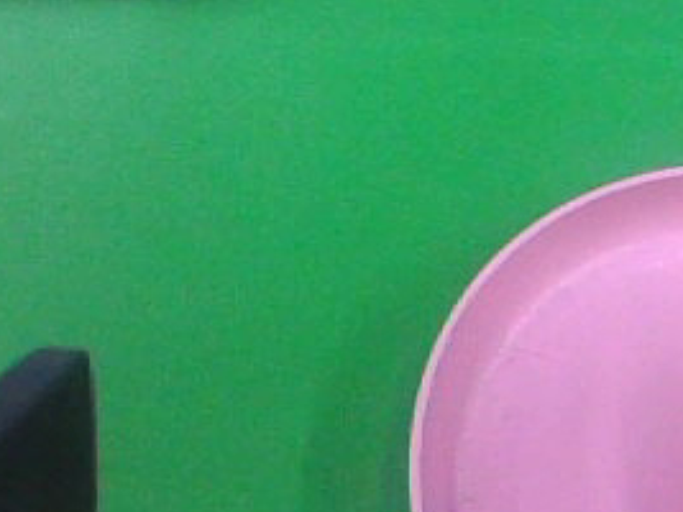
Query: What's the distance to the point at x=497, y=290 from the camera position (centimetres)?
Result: around 40 cm
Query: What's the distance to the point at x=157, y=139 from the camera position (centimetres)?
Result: around 50 cm
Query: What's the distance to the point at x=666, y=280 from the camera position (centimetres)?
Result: around 42 cm
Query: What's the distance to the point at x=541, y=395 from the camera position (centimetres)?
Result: around 40 cm
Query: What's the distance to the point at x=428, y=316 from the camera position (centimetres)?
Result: around 43 cm
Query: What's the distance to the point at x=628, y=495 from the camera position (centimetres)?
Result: around 38 cm
